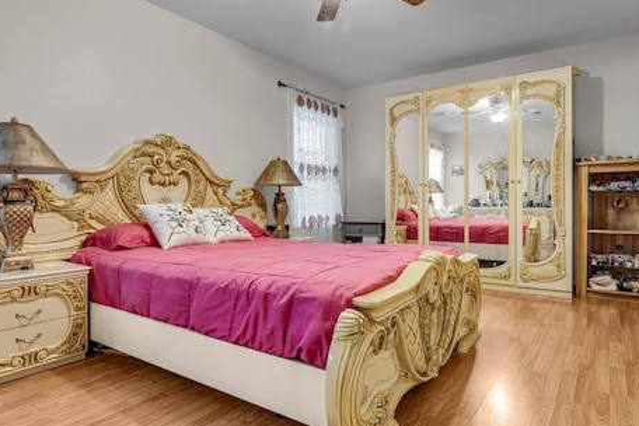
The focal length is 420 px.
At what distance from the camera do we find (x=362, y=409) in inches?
57.3

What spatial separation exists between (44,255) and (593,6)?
446 centimetres

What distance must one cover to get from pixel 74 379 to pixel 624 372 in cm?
291

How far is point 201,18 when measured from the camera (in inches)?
140

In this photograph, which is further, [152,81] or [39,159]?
[152,81]

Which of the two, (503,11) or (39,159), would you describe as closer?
(39,159)

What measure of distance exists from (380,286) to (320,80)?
4.07 meters

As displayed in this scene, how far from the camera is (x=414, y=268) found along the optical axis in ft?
6.36

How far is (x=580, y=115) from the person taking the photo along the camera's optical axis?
4234 mm

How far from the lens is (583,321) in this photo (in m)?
3.21

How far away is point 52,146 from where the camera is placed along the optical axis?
106 inches

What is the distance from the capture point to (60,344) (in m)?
2.31

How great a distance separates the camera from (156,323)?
209 cm

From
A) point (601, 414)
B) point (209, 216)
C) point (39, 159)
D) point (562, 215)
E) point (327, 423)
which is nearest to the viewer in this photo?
point (327, 423)

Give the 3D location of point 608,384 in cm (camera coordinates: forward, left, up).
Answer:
(211, -143, -85)

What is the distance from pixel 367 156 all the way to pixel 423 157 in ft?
3.63

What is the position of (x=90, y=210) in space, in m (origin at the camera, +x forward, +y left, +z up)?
(2.85, 1.61, 0.02)

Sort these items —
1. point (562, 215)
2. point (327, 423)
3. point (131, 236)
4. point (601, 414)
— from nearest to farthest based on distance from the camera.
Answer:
point (327, 423) < point (601, 414) < point (131, 236) < point (562, 215)

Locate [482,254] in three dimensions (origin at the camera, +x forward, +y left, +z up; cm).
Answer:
(440, -170, -43)

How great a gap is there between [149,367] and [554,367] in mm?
2248

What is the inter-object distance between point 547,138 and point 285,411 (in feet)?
12.0

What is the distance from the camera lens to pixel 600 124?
4.15m
